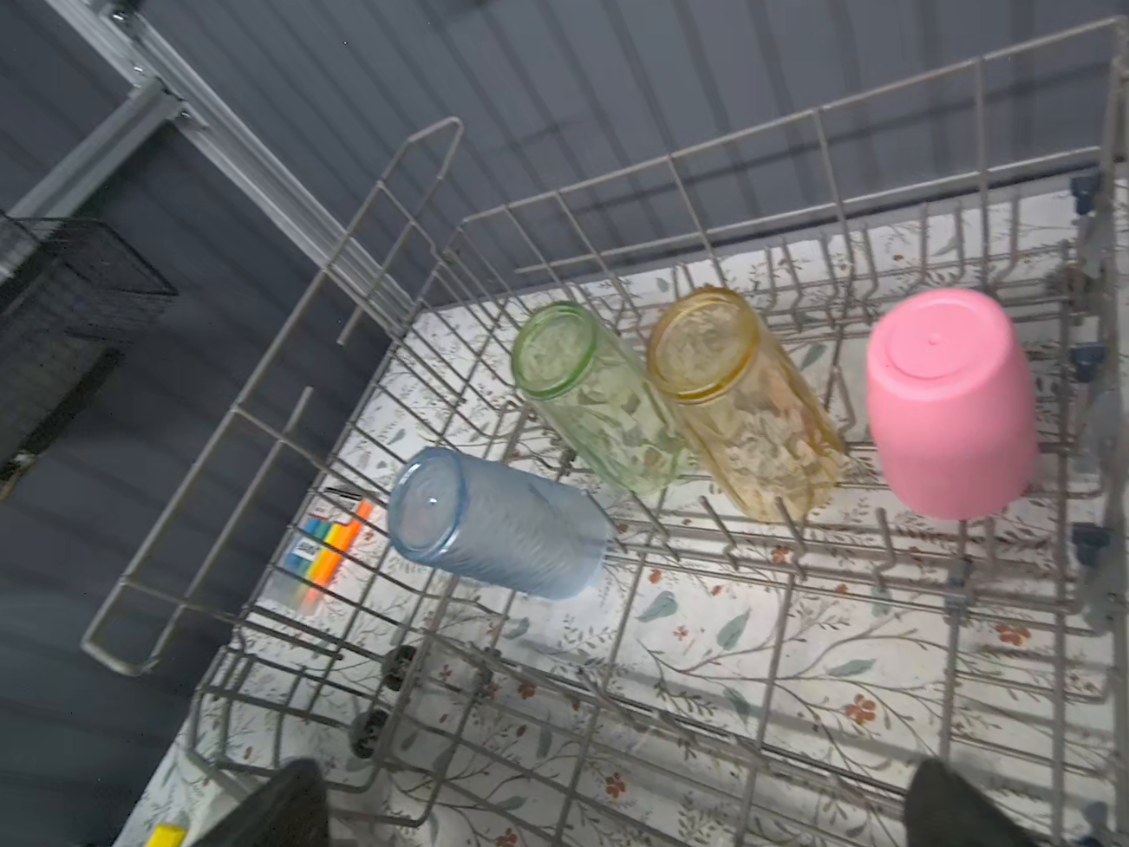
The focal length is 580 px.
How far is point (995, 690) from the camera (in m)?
0.308
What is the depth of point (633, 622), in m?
0.440
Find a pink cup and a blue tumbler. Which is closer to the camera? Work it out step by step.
Pink cup: at (950, 381), depth ≈ 25.1 cm
Blue tumbler: at (487, 523), depth ≈ 34.7 cm
Comparison: 25.1 < 34.7
Answer: pink cup
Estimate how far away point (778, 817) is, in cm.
32.6
